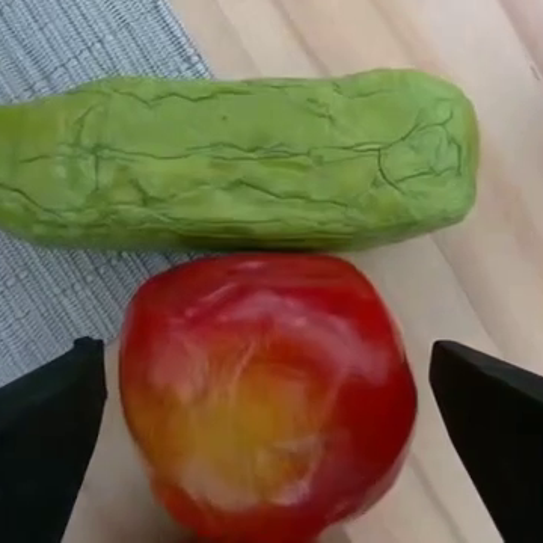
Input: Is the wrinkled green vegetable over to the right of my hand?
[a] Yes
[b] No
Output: b
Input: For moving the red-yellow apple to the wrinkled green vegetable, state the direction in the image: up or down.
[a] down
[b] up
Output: b
